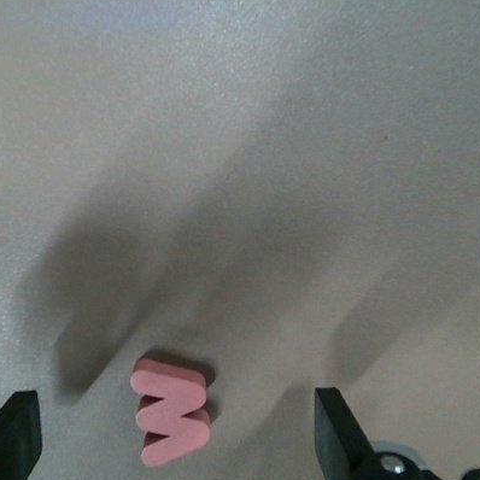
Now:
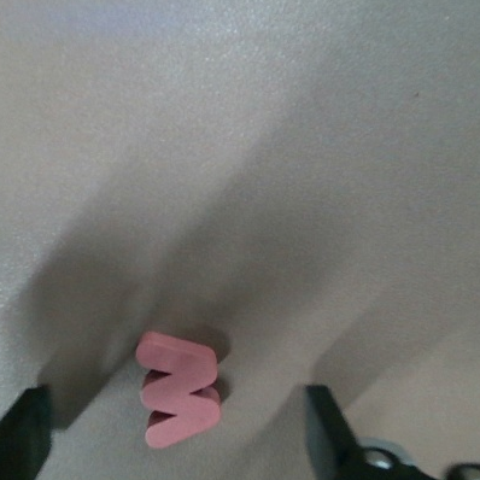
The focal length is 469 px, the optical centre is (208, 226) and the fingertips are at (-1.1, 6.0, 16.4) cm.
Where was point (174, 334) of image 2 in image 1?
[165, 359]
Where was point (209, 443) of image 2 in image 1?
[201, 459]
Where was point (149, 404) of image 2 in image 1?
[144, 425]
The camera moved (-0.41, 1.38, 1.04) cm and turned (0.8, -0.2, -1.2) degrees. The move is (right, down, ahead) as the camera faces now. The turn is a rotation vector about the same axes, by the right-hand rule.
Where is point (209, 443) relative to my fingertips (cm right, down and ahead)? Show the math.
Same point in image 1: (201, 459)
Lens distortion: small
With the camera's turn undone = (201, 459) rotated by (-0.8, 0.2, 1.2) degrees = (198, 467)
Shift in y = 467 - 443 = 24 px
Pixels from centre = 467 - 226 = 241 px
Depth = (focal length * move down - pixels from centre * move ahead) / shift = (469 * 1.38 - 241 * 1.04) / 24 = (647.22 - 250.64) / 24 = 396.58 / 24 = 16.5 cm
Right of the camera = (x - centre x) * depth / focal length = (209 - 208) * 16.5 / 469 = 0.0 cm
Down from the camera = (y - centre y) * depth / focal length = (443 - 226) * 16.5 / 469 = 7.6 cm
From the fingertips = (right, down, depth) - fingertips = (0.0, 7.6, 16.5) - (-1.1, 6.0, 16.4) = (1.1, 1.6, 0.1) cm
Between the fingers? maybe
